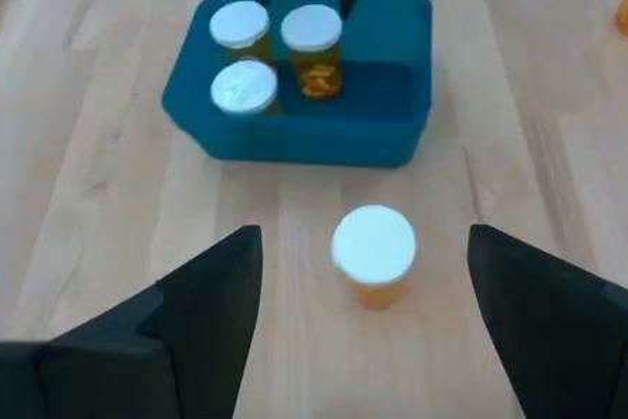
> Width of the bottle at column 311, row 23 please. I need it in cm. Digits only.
3.6
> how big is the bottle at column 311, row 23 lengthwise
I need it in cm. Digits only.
7.4
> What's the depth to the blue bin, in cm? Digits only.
29.6
